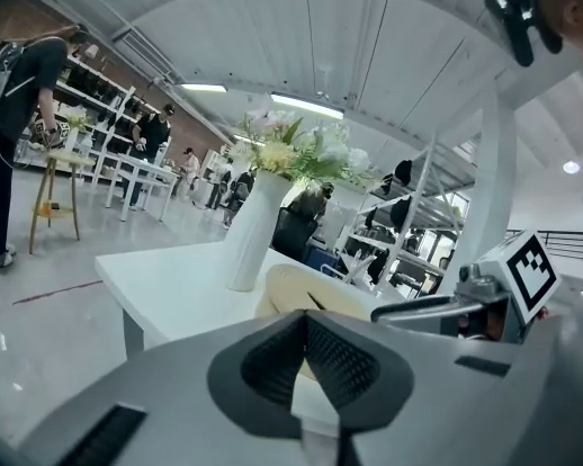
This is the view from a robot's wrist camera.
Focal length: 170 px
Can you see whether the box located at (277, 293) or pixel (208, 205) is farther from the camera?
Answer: pixel (208, 205)
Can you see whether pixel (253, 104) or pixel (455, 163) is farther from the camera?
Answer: pixel (253, 104)
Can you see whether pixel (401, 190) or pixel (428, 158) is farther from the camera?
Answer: pixel (401, 190)
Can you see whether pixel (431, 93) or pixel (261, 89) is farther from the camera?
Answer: pixel (261, 89)
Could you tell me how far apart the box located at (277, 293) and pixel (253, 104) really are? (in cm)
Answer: 435 cm
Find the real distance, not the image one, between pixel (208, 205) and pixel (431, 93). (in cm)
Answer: 521 cm
